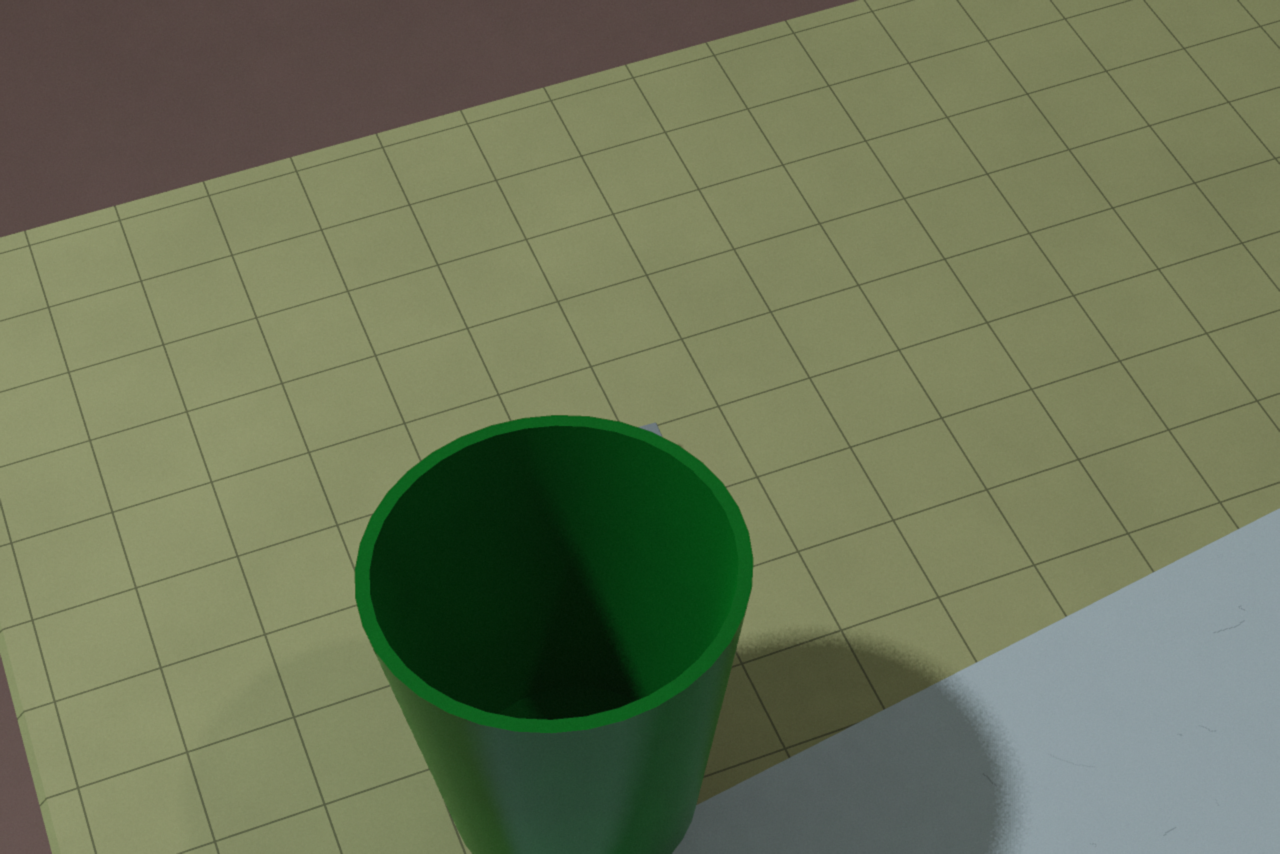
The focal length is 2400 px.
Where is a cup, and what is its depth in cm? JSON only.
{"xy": [559, 626], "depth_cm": 54.0}
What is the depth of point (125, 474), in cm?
60.6
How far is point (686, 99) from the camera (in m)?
0.692
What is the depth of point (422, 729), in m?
0.476
